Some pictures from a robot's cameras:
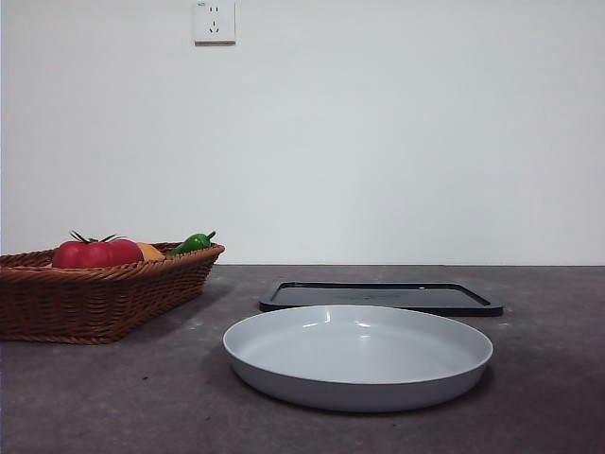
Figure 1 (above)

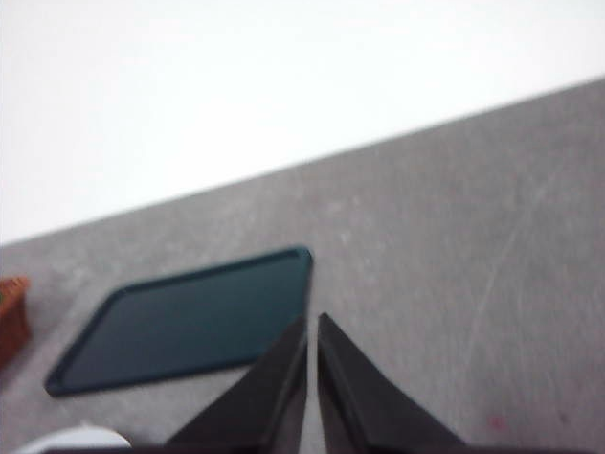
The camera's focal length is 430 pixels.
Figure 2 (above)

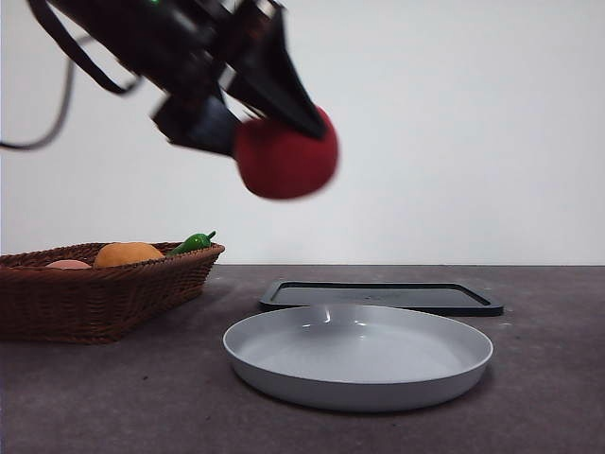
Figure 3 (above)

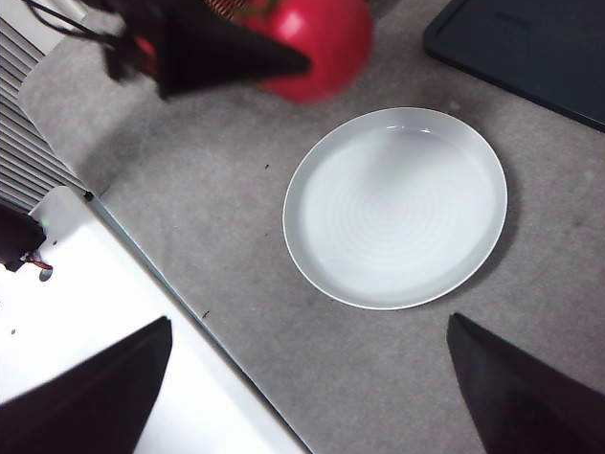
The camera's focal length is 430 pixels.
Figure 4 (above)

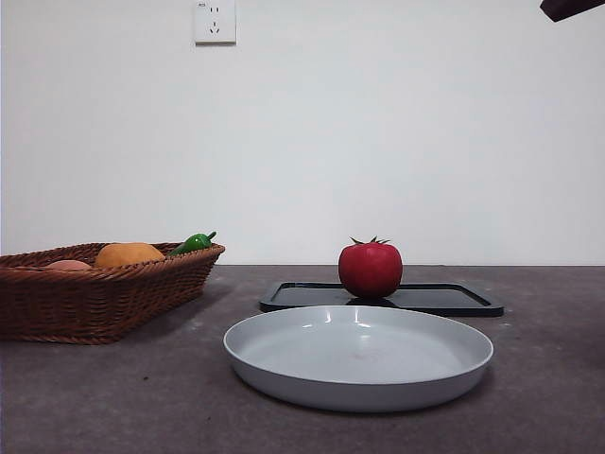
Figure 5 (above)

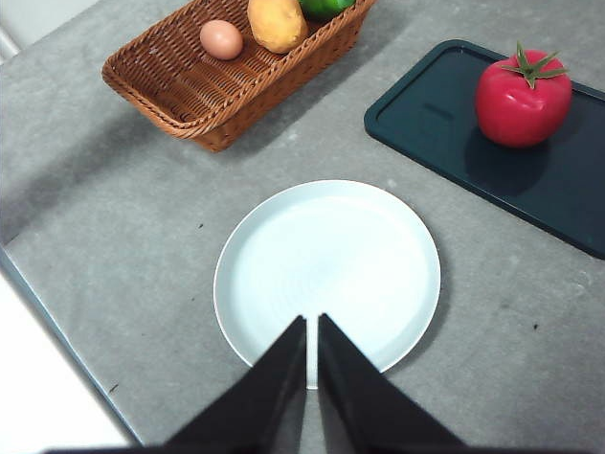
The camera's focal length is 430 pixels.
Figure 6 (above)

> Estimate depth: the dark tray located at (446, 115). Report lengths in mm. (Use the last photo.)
433
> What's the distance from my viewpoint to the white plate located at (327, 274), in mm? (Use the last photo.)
368
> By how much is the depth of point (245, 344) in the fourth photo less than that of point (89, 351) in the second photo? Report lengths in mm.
82
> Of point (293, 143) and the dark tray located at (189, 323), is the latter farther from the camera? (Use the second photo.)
no
